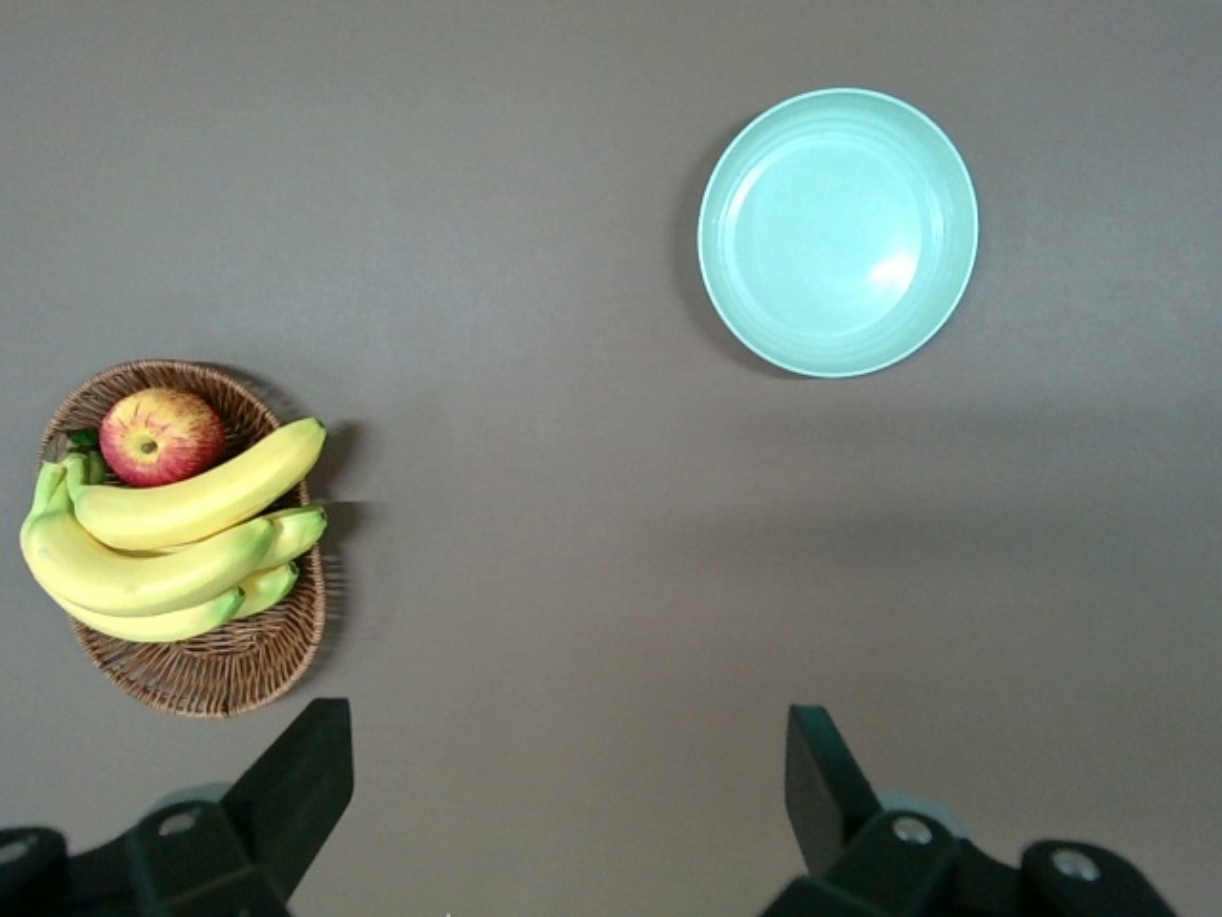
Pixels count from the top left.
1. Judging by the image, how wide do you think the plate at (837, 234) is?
roughly 20 centimeters
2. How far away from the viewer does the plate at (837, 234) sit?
I'd say 54 centimeters.
